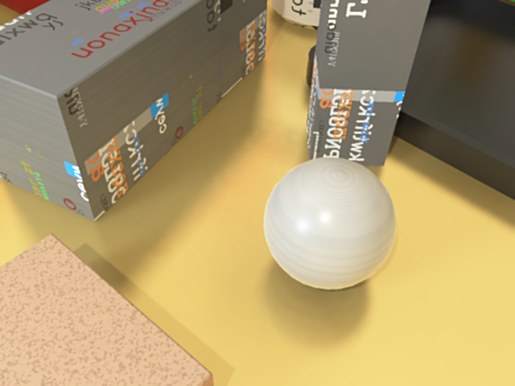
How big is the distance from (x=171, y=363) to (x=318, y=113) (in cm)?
14.9

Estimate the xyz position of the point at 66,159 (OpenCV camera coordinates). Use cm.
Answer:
(-8.6, -1.5, 22.2)

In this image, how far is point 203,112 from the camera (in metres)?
0.31

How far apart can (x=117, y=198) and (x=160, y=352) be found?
0.364ft

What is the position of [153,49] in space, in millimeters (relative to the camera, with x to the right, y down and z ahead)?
(-51, -70, 240)

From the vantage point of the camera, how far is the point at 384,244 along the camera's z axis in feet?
0.64

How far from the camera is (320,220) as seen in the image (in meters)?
0.19

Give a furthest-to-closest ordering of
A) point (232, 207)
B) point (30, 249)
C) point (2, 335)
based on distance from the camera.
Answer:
1. point (232, 207)
2. point (30, 249)
3. point (2, 335)

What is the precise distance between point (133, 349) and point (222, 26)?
0.20 m

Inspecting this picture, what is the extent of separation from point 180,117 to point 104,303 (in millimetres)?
136

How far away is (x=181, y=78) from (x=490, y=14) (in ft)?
0.96

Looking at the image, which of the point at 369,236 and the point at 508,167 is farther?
the point at 508,167

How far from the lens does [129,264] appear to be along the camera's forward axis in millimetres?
230

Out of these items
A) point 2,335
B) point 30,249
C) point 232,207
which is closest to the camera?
point 2,335

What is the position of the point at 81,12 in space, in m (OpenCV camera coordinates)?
(-0.088, -0.091, 0.247)

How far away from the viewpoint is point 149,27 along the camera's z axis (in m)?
0.24

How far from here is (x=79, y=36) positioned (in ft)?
0.75

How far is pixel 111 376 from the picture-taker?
0.16 metres

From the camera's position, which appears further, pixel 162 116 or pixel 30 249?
pixel 162 116

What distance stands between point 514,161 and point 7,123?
0.26 meters

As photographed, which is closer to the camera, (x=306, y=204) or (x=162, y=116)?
(x=306, y=204)

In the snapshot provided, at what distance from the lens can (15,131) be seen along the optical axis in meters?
0.23

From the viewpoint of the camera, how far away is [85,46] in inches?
8.81
